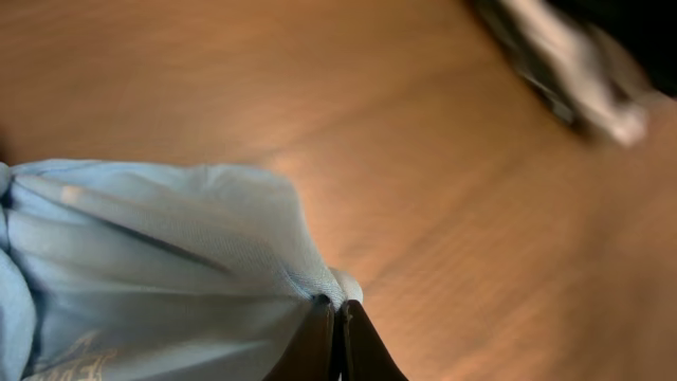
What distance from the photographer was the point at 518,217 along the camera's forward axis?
30.4 cm

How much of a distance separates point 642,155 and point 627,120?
8.9 cm

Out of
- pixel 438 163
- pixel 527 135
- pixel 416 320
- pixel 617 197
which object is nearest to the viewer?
pixel 416 320

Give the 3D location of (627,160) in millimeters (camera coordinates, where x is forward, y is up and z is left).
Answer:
(356, 33, -302)

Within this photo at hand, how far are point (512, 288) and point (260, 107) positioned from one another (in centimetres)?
25.4

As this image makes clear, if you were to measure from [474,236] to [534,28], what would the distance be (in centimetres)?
17.9

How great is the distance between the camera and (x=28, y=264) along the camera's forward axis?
0.630 ft

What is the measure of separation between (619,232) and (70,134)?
0.47 metres

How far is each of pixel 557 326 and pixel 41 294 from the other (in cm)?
38.2

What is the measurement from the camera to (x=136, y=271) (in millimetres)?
205

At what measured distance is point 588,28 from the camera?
0.28 m

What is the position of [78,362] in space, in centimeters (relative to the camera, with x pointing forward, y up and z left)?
(18.9, -9.5, 14.5)

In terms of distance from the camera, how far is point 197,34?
0.24 metres

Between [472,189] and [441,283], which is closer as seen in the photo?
[441,283]

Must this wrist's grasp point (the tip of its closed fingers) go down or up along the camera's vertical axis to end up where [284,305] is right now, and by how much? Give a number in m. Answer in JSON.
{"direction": "down", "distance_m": 0.044}

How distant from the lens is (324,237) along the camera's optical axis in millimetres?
250

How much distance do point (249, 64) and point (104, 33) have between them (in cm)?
9.4

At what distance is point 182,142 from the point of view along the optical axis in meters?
0.23

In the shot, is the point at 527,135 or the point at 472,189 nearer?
the point at 472,189

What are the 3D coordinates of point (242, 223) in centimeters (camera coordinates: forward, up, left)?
(23.4, -2.2, 6.6)

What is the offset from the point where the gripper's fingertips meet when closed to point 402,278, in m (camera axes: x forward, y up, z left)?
(0.168, -0.033, -0.049)

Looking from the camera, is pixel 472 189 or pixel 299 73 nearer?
pixel 299 73

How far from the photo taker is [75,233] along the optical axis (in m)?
0.20

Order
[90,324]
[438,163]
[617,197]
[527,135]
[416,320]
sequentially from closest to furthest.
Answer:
1. [90,324]
2. [416,320]
3. [438,163]
4. [527,135]
5. [617,197]

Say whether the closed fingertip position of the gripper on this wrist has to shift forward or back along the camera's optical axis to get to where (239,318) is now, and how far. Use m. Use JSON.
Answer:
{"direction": "forward", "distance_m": 0.128}

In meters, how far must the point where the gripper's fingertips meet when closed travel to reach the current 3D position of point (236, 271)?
0.15

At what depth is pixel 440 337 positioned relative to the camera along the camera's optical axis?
26.5 centimetres
